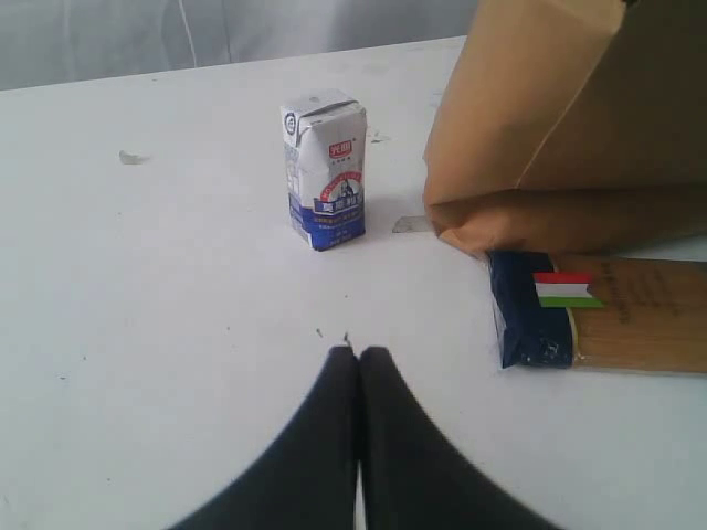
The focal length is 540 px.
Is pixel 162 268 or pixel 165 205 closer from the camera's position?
pixel 162 268

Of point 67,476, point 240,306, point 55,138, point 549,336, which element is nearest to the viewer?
point 67,476

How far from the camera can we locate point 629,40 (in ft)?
0.842

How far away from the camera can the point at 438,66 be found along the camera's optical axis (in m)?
0.683

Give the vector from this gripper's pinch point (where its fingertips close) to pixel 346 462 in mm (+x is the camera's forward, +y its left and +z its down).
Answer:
(-45, 2, -2)

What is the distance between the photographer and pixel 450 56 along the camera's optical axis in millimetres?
711

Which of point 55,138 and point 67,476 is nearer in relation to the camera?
point 67,476

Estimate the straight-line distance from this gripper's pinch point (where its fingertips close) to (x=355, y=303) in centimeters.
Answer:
23.1

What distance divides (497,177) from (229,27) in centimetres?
52.9

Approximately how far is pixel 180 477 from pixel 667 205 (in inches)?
12.43

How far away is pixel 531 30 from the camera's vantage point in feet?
0.893

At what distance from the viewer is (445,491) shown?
0.067 metres

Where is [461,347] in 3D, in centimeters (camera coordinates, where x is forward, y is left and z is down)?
(32.1, -6.4, 6.3)

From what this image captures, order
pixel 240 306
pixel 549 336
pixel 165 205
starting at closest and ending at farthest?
pixel 549 336 < pixel 240 306 < pixel 165 205

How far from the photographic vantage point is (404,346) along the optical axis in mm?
322

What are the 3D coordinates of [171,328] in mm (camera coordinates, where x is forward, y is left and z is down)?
(334, 110, 54)

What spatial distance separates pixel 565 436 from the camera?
0.901ft

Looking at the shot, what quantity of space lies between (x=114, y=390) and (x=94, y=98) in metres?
0.414

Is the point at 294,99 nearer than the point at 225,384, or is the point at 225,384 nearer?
the point at 225,384

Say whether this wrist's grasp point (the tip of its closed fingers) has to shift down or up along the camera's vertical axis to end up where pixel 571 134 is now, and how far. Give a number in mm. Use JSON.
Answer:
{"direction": "up", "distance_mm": 90}

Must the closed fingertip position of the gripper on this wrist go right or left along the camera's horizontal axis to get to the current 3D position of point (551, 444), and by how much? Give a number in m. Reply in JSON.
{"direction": "right", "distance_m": 0.097}

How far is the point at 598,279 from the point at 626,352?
5.2 cm

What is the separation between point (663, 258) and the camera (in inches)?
14.82

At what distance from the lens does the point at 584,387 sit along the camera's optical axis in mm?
299

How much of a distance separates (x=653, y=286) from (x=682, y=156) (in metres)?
0.079

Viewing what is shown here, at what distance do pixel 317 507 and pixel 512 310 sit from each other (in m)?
0.271

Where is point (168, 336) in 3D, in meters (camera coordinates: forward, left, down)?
(0.328, 0.110, 0.058)
